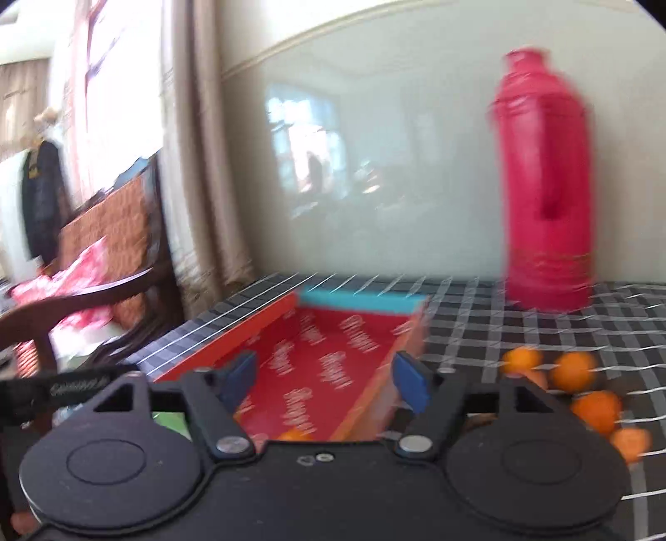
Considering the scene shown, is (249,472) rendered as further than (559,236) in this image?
No

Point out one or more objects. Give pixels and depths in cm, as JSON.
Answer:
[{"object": "tall red thermos", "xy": [545, 187], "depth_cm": 27.6}]

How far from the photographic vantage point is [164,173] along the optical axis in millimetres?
630

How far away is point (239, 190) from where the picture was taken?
2.398ft

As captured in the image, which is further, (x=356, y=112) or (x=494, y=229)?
(x=356, y=112)

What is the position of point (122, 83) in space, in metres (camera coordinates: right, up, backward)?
(-0.997, 0.975, -1.041)

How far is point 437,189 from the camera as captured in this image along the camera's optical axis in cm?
49.7

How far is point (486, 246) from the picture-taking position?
0.479 meters

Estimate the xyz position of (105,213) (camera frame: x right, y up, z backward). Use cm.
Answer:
(-84.8, 26.5, -95.5)

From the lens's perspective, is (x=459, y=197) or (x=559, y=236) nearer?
(x=559, y=236)

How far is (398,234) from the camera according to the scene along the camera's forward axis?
561 mm

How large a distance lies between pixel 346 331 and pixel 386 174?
317mm

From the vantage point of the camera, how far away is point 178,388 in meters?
0.081

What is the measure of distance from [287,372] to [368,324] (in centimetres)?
10.7

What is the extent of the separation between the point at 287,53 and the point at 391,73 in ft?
0.837

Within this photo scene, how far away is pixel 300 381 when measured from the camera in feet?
0.988

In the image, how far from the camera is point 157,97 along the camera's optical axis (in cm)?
58.7

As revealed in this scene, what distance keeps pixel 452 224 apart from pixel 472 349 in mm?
271
